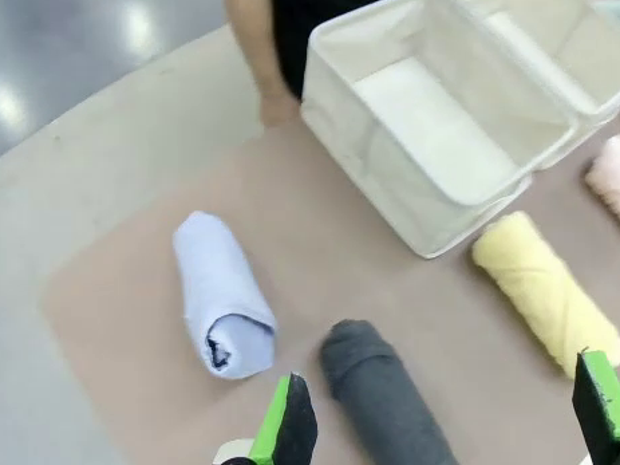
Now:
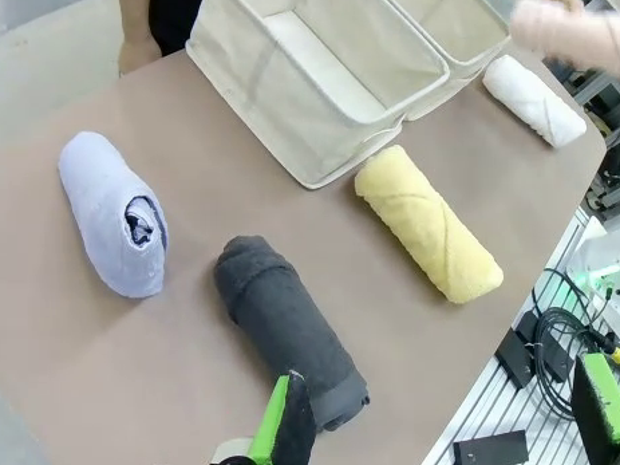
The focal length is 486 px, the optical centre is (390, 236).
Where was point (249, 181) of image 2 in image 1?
[364, 252]
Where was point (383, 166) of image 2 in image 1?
[501, 237]
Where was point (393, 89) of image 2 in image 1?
[521, 138]
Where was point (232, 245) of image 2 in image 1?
[335, 331]
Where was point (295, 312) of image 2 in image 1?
[392, 402]
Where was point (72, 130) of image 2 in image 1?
[189, 207]
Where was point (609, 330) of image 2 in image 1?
out of view
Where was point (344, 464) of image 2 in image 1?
out of view
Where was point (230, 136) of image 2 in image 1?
[346, 204]
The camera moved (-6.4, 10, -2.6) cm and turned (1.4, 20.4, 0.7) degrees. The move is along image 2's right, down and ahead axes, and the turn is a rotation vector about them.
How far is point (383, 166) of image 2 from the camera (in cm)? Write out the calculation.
Same point in image 1: (501, 237)
Lens distortion: small
Corrected for the turn = (501, 237) rotated by (-1.4, -20.4, -0.7) degrees = (326, 249)
Shift in y = 249 − 166 = 83 px
Pixels from centre = 249 − 236 = 13 px
Depth = (focal length × move down − pixels from centre × move ahead) / shift = (486 × 10 − 13 × (-2.6)) / 83 = (4860 − (-33.8)) / 83 = 4893.8 / 83 = 59.0 cm
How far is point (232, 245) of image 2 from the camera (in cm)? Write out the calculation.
Same point in image 1: (335, 331)
Lens distortion: small
Corrected for the turn = (335, 331) rotated by (-1.4, -20.4, -0.7) degrees = (144, 357)
Shift in y = 357 − 245 = 112 px
Pixels from centre = 357 − 236 = 121 px
Depth = (focal length × move down − pixels from centre × move ahead) / shift = (486 × 10 − 121 × (-2.6)) / 112 = (4860 − (-314.6)) / 112 = 5174.6 / 112 = 46.2 cm
